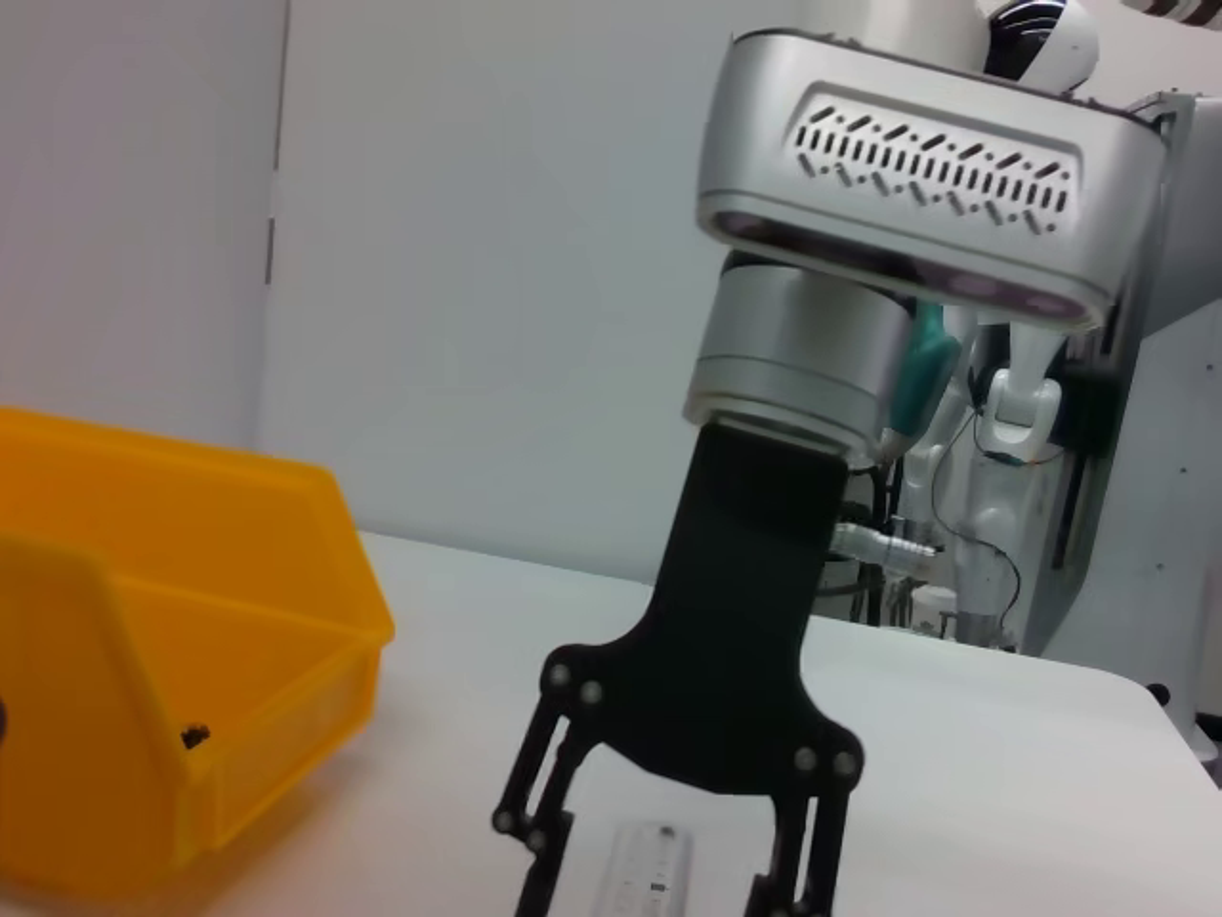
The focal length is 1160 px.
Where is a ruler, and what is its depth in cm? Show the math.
Location: (648, 885)
Edges: (604, 869), (690, 869)
Size in the image = 690 - 604 = 86 px
Physical size ≈ 3.3 cm
Distance from the camera = focal length · physical size / size in the image = 1160 · 3.3 / 86 = 44.5 cm
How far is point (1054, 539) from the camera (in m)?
1.953
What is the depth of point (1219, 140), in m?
1.783
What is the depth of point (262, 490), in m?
0.461
